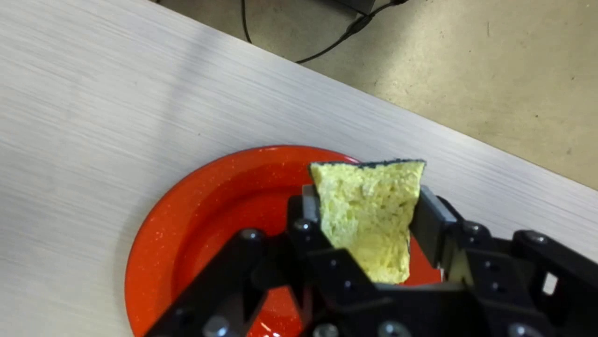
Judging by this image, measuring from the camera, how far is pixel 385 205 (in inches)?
6.06

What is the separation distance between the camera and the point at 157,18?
0.25 m

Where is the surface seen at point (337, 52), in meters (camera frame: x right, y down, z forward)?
(0.139, -0.413, 1.223)

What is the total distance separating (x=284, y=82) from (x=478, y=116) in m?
1.24

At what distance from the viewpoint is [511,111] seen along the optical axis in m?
1.28

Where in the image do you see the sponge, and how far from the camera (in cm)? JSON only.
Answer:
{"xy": [366, 226], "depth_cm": 15.5}

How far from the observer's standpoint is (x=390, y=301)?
0.267ft

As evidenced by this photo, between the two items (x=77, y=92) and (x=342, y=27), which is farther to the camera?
(x=342, y=27)

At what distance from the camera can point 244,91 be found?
0.27 meters

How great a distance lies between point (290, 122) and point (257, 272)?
0.18m

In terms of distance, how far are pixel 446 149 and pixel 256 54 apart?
0.564 ft

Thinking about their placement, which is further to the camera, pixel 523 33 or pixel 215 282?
pixel 523 33

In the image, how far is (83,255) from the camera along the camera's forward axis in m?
0.29

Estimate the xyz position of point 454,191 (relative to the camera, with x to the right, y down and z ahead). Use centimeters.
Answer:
(13.3, 2.0, 29.3)

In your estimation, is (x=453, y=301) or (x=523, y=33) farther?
(x=523, y=33)

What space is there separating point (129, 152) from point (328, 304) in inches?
9.37

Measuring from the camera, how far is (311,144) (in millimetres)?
278

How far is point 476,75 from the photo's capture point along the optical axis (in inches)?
49.13
